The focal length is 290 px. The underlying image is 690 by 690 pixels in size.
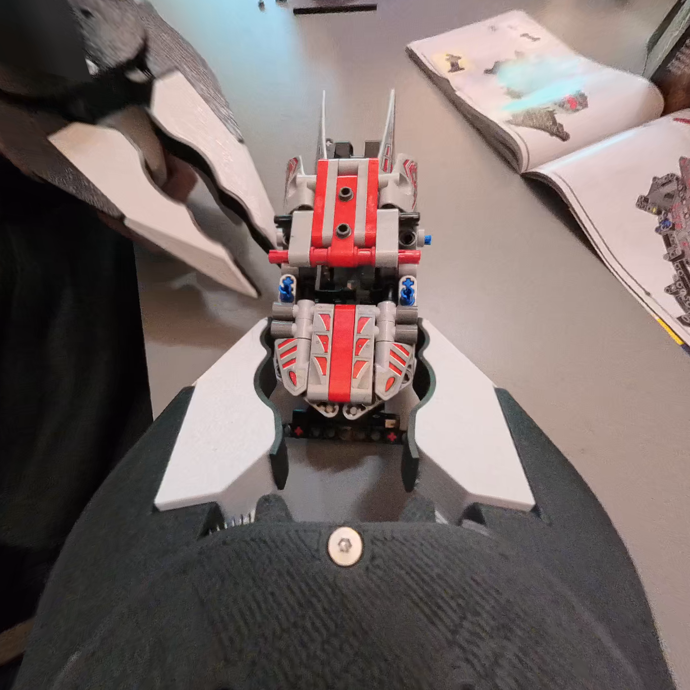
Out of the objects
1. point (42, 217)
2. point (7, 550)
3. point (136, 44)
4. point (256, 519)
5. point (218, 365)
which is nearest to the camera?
point (256, 519)

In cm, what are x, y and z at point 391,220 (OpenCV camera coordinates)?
(1.7, -4.6, 10.8)

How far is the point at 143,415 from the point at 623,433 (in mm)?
298

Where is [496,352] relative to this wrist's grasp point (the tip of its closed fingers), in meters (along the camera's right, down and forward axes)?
(0.093, 0.019, 0.025)

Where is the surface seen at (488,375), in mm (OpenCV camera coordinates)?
(86, 18, 173)

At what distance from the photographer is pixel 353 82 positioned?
0.927 ft

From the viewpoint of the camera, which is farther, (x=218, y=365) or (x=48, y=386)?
(x=48, y=386)

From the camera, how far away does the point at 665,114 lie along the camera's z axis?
0.23 m

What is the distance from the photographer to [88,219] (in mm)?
230

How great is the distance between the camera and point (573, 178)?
0.20 metres

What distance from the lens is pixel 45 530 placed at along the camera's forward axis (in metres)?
0.18

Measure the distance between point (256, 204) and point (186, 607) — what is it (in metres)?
0.15

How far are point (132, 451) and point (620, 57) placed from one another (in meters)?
0.46

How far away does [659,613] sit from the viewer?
13.0 cm

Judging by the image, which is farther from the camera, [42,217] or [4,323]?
[42,217]

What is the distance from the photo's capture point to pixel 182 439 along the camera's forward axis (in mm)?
73

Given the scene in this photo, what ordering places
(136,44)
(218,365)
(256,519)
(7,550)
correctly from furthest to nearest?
1. (7,550)
2. (136,44)
3. (218,365)
4. (256,519)

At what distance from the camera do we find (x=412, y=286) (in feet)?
0.38

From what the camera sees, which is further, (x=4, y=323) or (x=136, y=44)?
(x=4, y=323)

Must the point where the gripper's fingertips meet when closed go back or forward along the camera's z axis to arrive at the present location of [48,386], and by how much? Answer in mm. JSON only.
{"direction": "forward", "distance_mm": 33}

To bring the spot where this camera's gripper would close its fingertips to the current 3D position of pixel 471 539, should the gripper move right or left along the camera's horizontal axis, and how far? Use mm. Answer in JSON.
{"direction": "right", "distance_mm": 22}

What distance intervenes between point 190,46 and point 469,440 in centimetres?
21.0

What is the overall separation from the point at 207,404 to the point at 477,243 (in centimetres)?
20.3

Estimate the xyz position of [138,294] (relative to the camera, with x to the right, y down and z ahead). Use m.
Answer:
(-0.161, -0.040, 0.226)

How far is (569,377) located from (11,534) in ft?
1.13

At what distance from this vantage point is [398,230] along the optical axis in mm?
115

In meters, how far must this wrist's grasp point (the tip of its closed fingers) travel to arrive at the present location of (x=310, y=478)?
0.09
